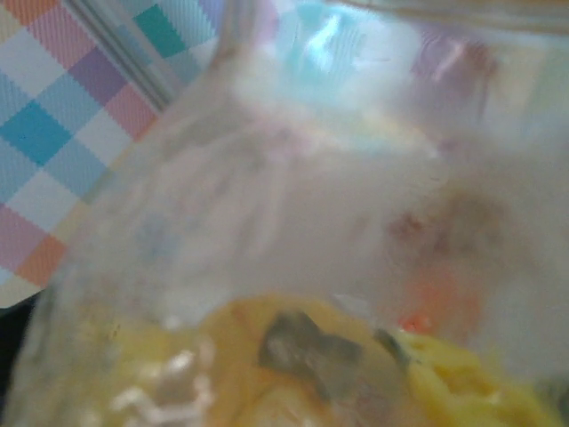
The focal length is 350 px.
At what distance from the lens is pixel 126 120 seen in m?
0.76

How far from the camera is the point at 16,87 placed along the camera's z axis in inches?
23.76

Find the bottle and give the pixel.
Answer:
(293, 267)

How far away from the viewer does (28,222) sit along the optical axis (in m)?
0.63

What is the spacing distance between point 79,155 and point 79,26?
0.819 ft

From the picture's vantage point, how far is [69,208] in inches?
26.87

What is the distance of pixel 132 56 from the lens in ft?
2.42

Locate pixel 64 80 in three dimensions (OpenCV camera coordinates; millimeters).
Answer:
(-413, -257, 661)

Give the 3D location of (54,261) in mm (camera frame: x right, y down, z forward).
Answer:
(-436, 89, 668)

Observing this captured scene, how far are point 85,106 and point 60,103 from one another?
0.05m

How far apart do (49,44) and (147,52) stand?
0.17 metres

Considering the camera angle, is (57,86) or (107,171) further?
(107,171)

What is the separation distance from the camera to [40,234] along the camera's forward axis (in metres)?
0.65

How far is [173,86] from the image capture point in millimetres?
774

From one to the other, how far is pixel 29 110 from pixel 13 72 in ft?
0.21

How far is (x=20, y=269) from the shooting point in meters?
0.62
